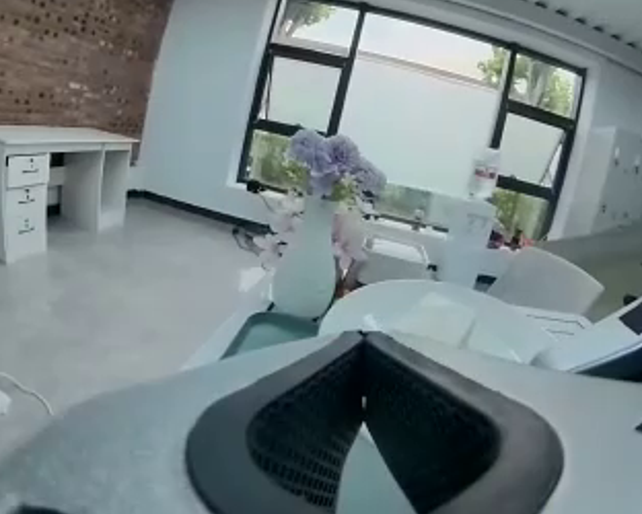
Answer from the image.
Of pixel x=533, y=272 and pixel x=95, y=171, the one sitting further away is pixel x=95, y=171.
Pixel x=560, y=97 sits 8 feet from the camera.
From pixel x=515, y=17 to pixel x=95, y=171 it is 13 feet.
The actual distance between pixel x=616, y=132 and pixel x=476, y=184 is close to 5 feet.
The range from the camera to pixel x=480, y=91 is 9 feet.
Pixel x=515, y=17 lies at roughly 7 feet from the camera.
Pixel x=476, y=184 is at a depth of 8 feet.
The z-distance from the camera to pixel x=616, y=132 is 6 feet.
